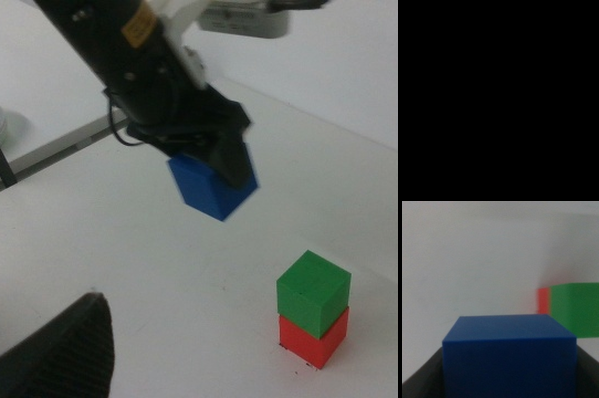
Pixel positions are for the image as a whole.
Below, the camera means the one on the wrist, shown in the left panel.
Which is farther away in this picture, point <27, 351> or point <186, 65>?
point <186, 65>

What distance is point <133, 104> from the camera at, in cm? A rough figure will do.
33

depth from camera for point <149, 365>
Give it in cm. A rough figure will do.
52

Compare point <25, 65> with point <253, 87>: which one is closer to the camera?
point <253, 87>

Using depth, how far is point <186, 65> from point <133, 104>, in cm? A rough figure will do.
4

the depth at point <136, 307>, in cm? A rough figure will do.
58

